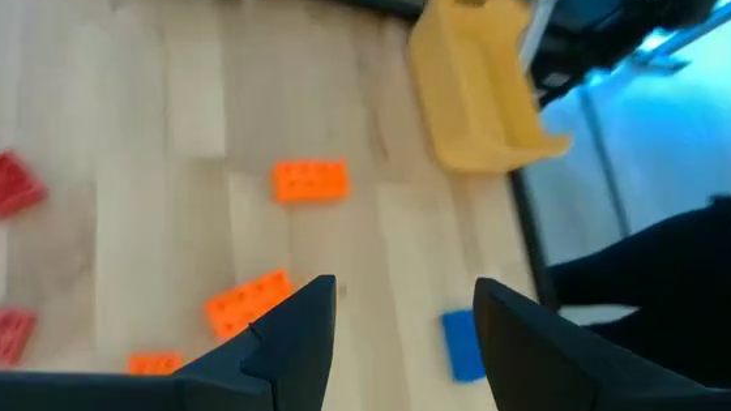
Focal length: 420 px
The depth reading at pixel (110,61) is 339 millimeters.
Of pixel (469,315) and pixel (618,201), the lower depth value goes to pixel (469,315).
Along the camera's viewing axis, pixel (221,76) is 383 millimeters out.
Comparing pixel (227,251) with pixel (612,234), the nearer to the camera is pixel (227,251).
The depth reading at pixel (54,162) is 297 millimeters.
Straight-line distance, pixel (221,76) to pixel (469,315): 319 millimeters.
